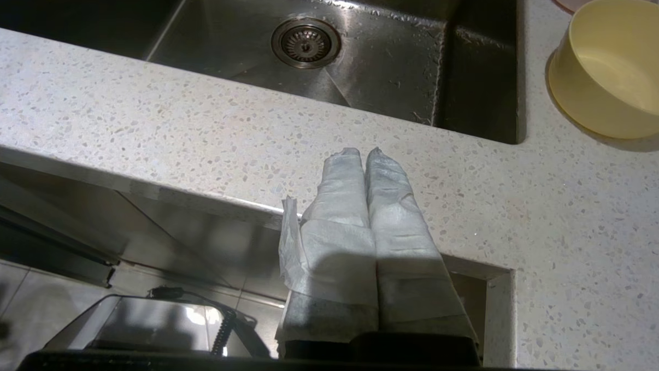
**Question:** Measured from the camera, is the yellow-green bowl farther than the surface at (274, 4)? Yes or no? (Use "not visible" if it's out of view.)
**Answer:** No.

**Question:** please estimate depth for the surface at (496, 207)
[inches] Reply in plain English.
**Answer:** The surface at (496, 207) lies at roughly 9.8 inches from the camera.

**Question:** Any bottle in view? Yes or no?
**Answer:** No.

